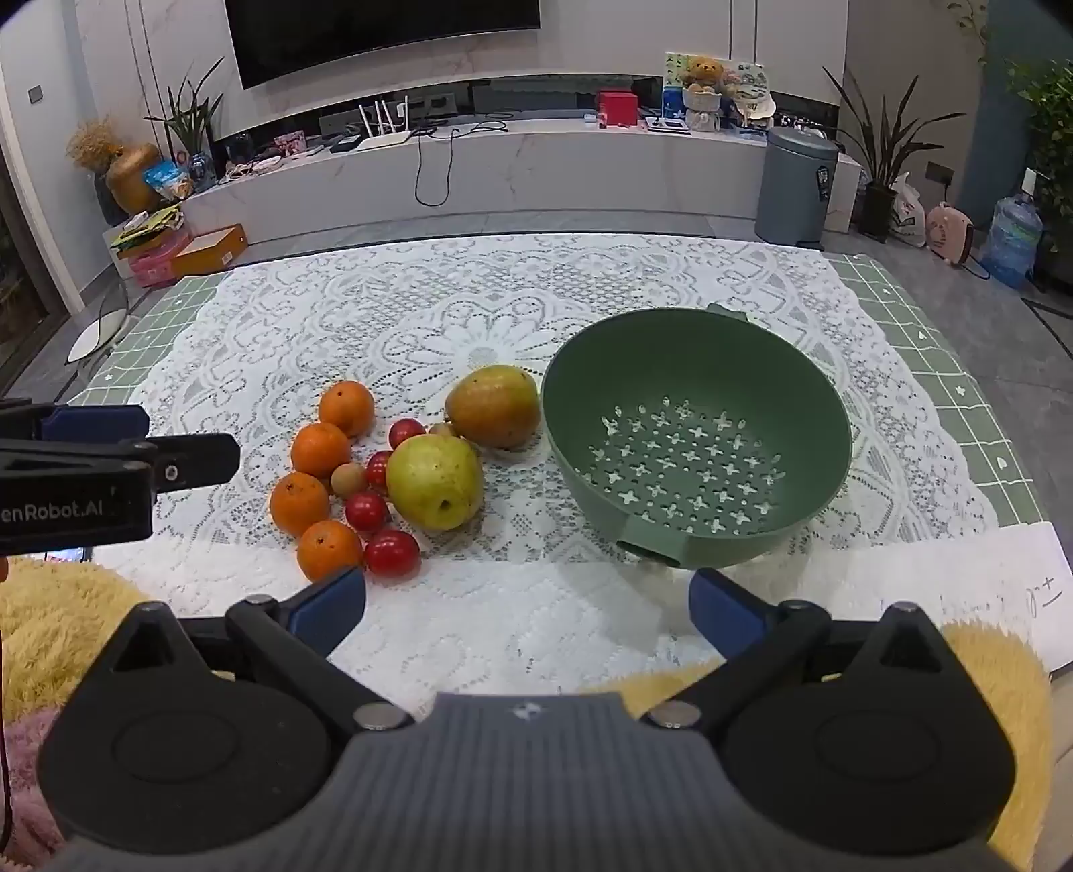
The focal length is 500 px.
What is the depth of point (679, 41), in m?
1.325
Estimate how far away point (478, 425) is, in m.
0.350
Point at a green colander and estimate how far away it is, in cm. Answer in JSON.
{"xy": [698, 437], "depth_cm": 37.5}
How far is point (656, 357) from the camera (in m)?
0.371
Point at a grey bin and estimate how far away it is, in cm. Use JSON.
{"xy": [799, 161], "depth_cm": 121.2}
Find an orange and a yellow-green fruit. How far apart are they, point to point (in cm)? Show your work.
Orange: at (329, 546), depth ≈ 29.2 cm
Yellow-green fruit: at (434, 473), depth ≈ 30.0 cm
Offset in the image plane ≈ 8.0 cm
Depth offset = 30.0 - 29.2 = 0.8 cm
Straight-line distance = sqrt(offset in the image plane^2 + depth offset^2) = sqrt(8.0^2 + 0.8^2) = 8.0 cm
